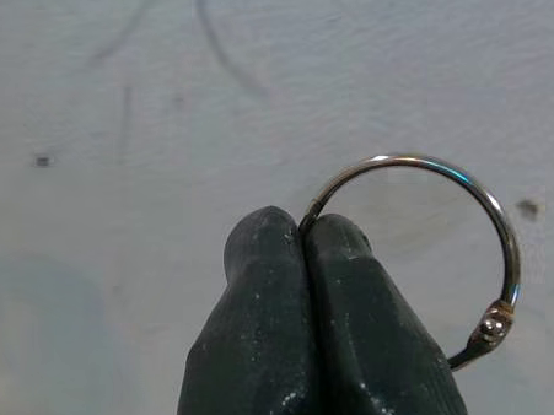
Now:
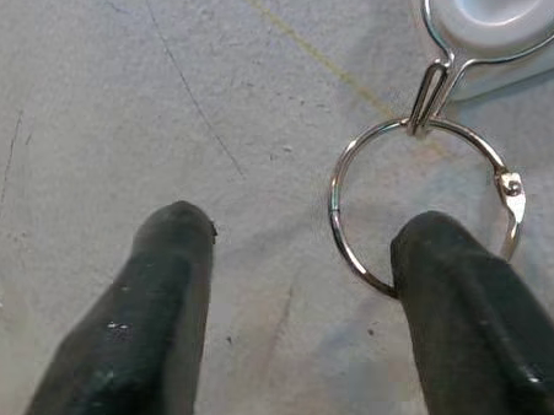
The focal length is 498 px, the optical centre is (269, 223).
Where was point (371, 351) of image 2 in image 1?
[208, 131]
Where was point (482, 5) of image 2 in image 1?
out of view
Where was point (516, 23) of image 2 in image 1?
out of view
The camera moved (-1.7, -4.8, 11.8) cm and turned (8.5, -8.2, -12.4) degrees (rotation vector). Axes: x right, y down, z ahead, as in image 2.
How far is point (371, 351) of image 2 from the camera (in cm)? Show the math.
In image 1: (208, 131)
Lens distortion: small
Corrected for the turn = (208, 131) rotated by (-8.5, 8.2, 12.4) degrees = (292, 203)
Parallax in y = 203 - 351 = -148 px
Pixels from centre = 203 - 223 = -20 px
Depth = (focal length * move down - pixels from centre * move ahead) / parallax = (498 * (-4.8) - (-20) * 11.8) / (-148) = (-2390.4 - (-236)) / (-148) = -2154.4 / (-148) = 14.6 cm
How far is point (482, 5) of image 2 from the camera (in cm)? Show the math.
In image 1: out of view, so can't triangulate
Estimated depth: about 11.5 cm
